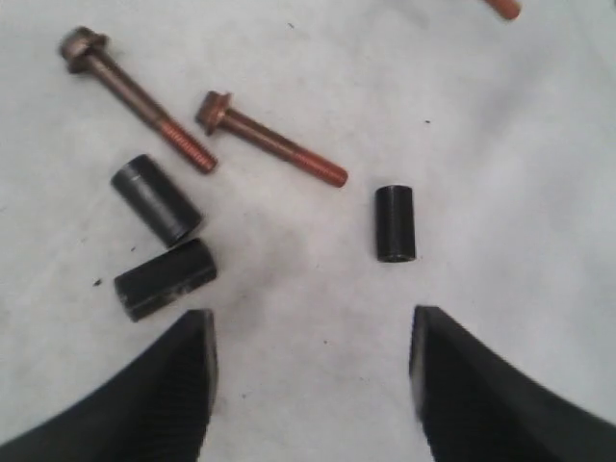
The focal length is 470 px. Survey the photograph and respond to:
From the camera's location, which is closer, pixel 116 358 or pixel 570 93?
pixel 116 358

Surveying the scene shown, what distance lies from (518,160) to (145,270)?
8.28 inches

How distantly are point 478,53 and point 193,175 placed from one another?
183mm

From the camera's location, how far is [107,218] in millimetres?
187

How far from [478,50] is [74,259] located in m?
0.240

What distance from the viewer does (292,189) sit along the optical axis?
22.1cm

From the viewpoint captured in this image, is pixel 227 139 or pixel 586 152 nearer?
pixel 227 139

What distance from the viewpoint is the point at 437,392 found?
85 mm

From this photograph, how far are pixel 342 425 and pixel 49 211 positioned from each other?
14.6 cm

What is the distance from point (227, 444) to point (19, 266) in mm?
102

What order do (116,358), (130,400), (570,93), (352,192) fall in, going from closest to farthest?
(130,400) < (116,358) < (352,192) < (570,93)

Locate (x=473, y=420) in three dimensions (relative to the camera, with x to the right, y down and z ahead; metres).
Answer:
(0.024, 0.031, 0.071)

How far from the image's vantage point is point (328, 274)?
0.217 m

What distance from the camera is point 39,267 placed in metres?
0.174

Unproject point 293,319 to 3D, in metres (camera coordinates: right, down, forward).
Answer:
(-0.007, 0.047, 0.207)

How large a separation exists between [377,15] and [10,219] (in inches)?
7.92

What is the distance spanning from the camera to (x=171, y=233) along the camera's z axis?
189 mm

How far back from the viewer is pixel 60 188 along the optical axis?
0.597ft

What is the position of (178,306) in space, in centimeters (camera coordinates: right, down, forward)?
(-5.3, 3.9, 19.3)

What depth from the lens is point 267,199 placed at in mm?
215

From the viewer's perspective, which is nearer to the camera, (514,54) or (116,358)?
(116,358)

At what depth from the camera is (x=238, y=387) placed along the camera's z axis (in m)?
0.194

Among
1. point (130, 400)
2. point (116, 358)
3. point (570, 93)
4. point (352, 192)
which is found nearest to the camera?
point (130, 400)
